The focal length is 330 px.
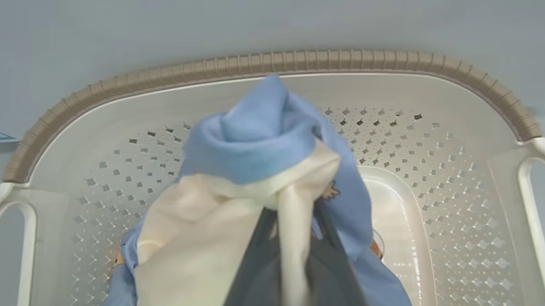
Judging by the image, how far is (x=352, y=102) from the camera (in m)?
0.207

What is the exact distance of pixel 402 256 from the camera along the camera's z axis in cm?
27.7

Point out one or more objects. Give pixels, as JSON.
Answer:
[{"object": "blue garment", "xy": [258, 137]}, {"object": "cream garment", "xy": [196, 259]}]

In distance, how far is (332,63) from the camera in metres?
0.182

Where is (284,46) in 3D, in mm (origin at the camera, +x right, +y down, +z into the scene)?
(7, -61, 192)

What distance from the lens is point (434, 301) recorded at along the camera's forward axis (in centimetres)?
26.2

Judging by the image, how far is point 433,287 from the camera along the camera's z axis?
264 millimetres

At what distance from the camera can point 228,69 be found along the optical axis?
0.190m

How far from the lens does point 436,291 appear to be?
261 millimetres

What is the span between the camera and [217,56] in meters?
0.198
